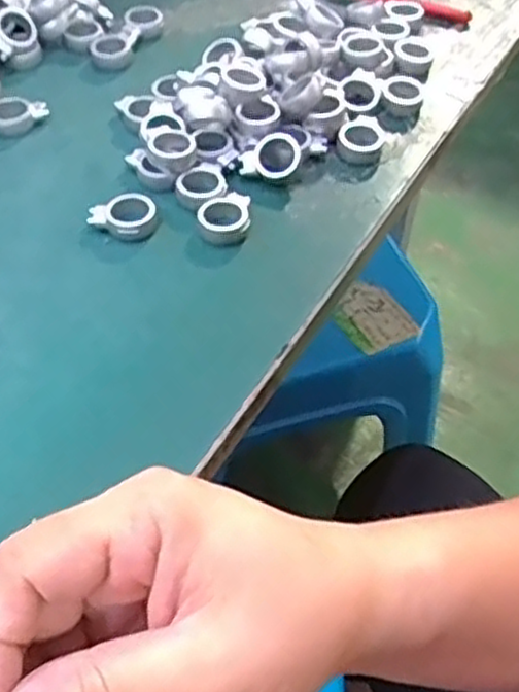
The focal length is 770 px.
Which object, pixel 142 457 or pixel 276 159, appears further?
pixel 276 159

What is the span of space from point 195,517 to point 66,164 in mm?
295

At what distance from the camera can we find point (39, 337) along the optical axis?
1.139ft

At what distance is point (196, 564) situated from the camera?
0.193 meters

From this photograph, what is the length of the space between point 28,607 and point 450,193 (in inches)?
54.55

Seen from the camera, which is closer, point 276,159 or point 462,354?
point 276,159

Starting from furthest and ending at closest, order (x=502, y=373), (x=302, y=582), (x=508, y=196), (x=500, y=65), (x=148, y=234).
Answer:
1. (x=508, y=196)
2. (x=502, y=373)
3. (x=500, y=65)
4. (x=148, y=234)
5. (x=302, y=582)

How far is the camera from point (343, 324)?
0.688 metres

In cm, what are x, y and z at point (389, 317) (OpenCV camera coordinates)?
(11.8, -2.6, 70.2)

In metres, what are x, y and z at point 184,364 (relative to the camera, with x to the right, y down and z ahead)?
(-0.033, 0.008, 0.341)

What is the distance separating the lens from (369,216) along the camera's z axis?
1.338 feet

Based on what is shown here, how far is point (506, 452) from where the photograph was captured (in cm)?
115.2

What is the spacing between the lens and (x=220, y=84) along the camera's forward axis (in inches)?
16.83

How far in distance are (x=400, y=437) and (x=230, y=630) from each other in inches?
23.05

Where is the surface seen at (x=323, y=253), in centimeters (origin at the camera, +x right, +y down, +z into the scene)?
(3.2, -4.6, 39.1)

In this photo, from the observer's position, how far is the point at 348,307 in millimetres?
702

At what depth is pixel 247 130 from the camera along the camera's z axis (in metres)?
0.430

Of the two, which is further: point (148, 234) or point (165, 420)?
point (148, 234)

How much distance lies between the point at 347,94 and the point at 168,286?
0.566 ft

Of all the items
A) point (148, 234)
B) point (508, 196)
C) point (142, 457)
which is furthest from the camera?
point (508, 196)

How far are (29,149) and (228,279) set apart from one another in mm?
154

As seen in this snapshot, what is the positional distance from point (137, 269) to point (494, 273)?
111.9cm

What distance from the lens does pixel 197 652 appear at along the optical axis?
18.5 cm
